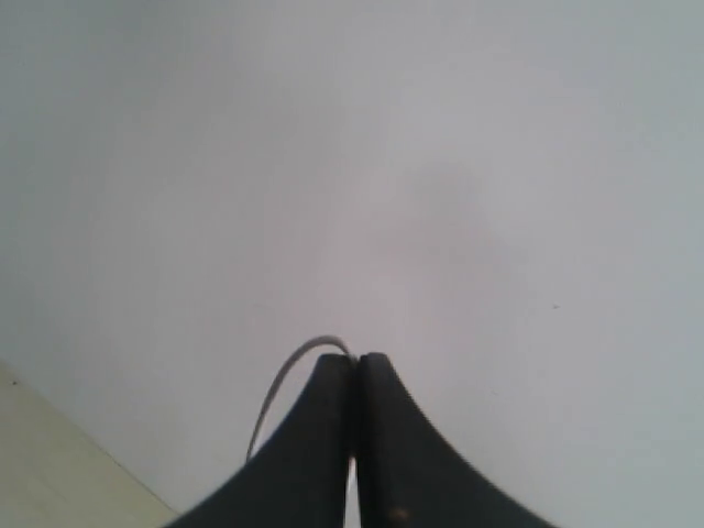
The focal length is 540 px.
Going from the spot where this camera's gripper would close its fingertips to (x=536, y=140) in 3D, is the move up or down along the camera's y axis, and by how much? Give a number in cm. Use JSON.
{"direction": "up", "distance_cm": 13.0}

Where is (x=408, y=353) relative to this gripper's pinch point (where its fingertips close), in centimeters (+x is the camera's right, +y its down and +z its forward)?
(6.6, 9.4, 49.3)

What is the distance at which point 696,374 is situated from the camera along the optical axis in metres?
0.49

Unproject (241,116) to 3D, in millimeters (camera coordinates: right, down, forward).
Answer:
(-136, -158, 679)

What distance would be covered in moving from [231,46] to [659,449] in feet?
2.08

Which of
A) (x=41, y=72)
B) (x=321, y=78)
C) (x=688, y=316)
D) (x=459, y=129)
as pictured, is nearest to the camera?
(x=688, y=316)

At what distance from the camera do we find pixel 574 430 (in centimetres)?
54.0

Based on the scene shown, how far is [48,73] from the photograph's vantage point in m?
0.83

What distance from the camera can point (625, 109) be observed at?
19.16 inches

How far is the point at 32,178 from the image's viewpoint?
88.1 cm

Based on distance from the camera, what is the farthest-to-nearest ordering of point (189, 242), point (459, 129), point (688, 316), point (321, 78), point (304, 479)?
1. point (189, 242)
2. point (321, 78)
3. point (459, 129)
4. point (688, 316)
5. point (304, 479)

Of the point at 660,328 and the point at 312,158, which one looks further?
the point at 312,158

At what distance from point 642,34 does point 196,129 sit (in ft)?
1.69

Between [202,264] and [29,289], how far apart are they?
38.4cm

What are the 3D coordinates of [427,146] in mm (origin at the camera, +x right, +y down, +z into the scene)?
(81, -101, 574)

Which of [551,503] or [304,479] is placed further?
[551,503]

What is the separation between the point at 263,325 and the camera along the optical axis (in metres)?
0.70

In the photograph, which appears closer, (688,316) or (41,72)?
(688,316)

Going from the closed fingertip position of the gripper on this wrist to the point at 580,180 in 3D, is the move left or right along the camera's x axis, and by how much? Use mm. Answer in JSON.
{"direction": "right", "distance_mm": 215}

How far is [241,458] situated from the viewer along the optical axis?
74.8 cm

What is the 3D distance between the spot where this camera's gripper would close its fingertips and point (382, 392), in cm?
2.4

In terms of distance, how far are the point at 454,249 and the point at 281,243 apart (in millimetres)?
222

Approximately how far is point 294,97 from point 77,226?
43.4 centimetres

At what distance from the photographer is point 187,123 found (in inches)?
28.36

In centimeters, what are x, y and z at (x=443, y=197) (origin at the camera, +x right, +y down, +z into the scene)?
(9.9, -4.8, 57.2)

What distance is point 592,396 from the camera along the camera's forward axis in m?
0.53

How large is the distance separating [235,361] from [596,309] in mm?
454
